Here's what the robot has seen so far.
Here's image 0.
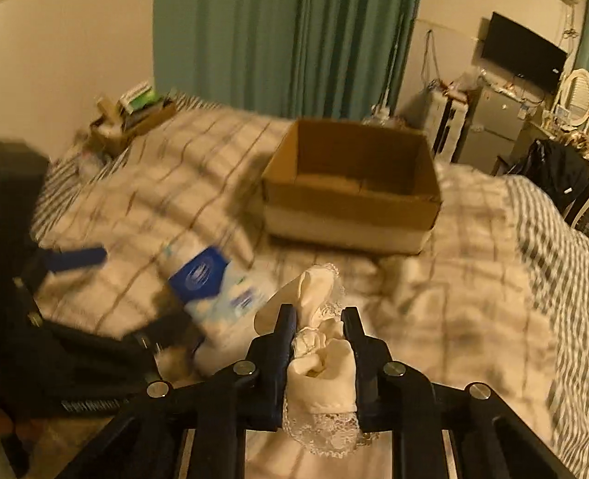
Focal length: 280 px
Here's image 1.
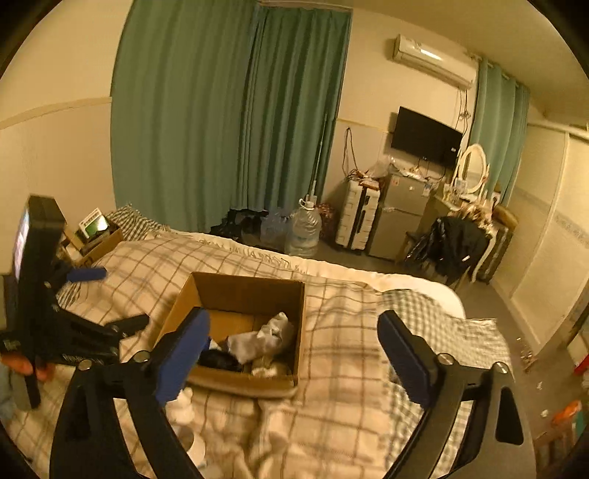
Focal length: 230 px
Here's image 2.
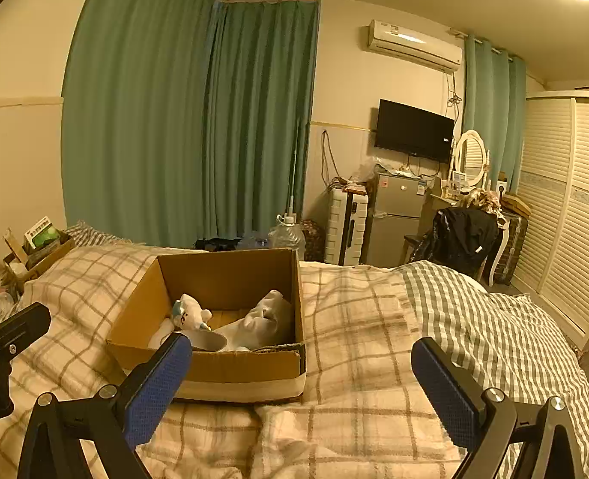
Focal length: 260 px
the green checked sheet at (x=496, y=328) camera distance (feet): 1.0
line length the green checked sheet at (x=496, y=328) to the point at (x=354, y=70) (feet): 7.6
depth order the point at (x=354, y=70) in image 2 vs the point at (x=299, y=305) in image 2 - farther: point at (x=354, y=70) in image 2
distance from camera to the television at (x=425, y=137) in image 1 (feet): 5.7
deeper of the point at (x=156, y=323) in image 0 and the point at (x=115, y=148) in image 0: point at (x=115, y=148) in image 0
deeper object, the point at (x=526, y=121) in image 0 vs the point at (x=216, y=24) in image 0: point at (x=526, y=121) in image 0
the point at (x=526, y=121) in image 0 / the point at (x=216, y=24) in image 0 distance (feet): 7.4
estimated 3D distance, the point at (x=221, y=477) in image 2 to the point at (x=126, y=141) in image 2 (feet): 4.8
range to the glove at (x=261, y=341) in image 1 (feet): 1.1
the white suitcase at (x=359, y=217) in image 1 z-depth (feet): 6.1
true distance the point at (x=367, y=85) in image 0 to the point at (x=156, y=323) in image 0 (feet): 8.1
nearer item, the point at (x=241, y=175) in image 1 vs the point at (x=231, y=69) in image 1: point at (x=231, y=69) in image 1
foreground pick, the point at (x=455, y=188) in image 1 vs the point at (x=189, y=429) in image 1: point at (x=189, y=429) in image 1
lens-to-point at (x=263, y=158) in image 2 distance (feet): 7.3
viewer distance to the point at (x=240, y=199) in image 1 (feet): 7.9
